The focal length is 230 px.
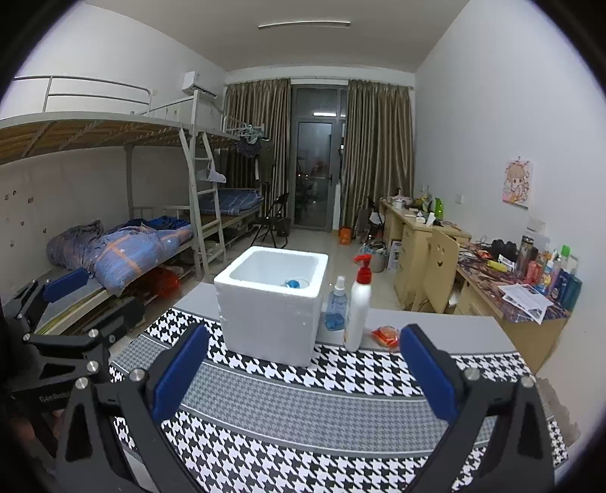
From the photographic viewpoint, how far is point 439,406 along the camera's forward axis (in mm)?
64

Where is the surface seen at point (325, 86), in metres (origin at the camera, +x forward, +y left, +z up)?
(3.141, -0.370, 2.918)

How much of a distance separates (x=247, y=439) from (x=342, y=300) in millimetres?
328

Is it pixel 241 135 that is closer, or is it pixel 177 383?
pixel 177 383

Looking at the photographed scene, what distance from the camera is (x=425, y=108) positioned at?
2493 millimetres

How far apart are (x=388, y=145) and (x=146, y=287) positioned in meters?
3.75

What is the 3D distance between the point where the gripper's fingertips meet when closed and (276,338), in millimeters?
268

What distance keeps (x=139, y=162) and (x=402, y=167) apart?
374.6 cm

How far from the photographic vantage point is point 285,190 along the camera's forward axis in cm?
381.5

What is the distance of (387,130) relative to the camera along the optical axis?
10.360 ft

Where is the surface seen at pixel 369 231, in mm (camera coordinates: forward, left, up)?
(3214, -937, 385)

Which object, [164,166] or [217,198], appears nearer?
[217,198]

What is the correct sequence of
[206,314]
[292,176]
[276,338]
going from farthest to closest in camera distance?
[292,176] > [206,314] > [276,338]

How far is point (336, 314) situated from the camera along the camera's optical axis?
489 millimetres

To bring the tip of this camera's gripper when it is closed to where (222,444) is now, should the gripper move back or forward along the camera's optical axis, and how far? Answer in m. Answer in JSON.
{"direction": "forward", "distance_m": 0.102}

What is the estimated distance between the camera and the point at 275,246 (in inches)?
123.33

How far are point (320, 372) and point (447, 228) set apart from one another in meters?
1.90

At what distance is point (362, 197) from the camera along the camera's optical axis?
11.722 ft

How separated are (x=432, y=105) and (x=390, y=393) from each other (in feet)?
11.06

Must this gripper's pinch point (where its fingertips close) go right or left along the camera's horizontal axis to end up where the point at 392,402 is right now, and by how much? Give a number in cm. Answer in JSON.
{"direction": "right", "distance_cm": 14.8}

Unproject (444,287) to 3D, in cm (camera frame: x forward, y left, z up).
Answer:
(104.3, -73.1, -14.9)

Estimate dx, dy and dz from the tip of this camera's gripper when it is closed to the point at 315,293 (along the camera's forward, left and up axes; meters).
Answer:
(0.212, -0.017, -0.015)

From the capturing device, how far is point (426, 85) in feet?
7.61

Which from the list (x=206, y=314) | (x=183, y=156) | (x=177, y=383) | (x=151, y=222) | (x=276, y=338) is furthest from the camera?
(x=183, y=156)

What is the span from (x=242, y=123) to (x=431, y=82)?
9.666 ft

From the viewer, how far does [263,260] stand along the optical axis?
1.647ft

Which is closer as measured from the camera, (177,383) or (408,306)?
(177,383)
